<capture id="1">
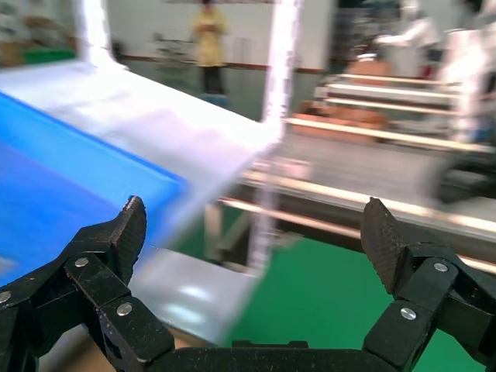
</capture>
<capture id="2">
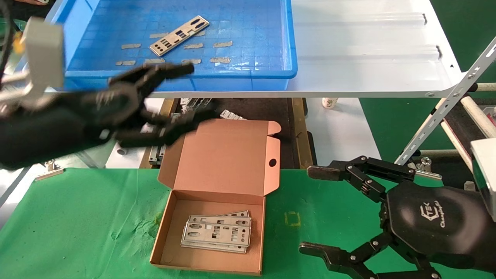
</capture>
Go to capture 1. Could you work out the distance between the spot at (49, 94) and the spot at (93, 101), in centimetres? about 8.0 cm
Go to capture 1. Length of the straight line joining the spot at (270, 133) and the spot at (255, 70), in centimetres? about 521.4 cm
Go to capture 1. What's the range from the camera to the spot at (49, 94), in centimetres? about 62.8 cm
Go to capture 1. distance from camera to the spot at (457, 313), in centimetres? about 10.3 cm
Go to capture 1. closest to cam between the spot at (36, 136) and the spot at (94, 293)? the spot at (94, 293)
